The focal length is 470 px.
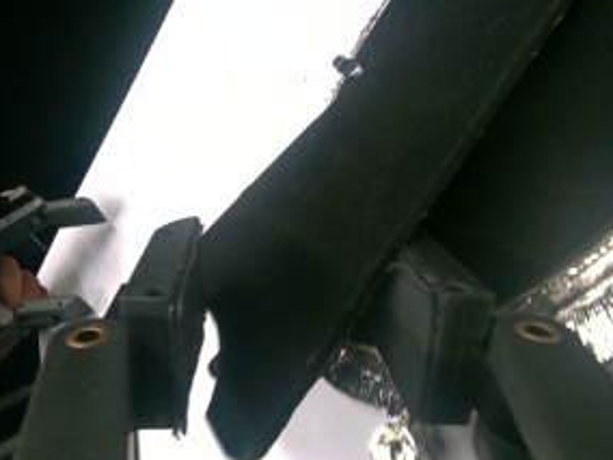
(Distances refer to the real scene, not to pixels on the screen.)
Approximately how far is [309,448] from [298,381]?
5.9 cm

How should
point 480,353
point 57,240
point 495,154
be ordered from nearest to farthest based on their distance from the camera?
point 480,353 < point 495,154 < point 57,240

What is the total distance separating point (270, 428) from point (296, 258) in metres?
0.032

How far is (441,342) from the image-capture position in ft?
0.236

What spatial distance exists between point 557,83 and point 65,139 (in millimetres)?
576

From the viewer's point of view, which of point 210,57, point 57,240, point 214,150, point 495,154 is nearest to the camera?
point 495,154

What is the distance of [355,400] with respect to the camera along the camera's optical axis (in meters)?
0.124

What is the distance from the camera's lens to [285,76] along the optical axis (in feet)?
0.727

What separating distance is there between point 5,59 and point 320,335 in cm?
58.0

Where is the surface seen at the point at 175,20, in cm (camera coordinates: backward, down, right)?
(-42.0, -19.4, -12.1)

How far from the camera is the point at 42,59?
514 mm

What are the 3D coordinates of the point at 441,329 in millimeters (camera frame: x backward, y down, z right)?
(-72, 14, 19)

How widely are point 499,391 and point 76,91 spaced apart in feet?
1.976

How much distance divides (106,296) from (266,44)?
0.182 metres

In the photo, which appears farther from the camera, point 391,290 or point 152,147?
point 152,147

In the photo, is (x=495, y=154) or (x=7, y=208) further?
(x=7, y=208)

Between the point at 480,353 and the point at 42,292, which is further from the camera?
the point at 42,292

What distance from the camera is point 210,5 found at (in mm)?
357

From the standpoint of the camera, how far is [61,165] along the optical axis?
22.20 inches

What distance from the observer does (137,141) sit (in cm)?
36.7

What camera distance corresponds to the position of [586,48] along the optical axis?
11.4cm

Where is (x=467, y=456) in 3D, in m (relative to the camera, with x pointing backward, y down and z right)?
(-0.098, 0.045, 0.031)

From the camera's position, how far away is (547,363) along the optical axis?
64mm
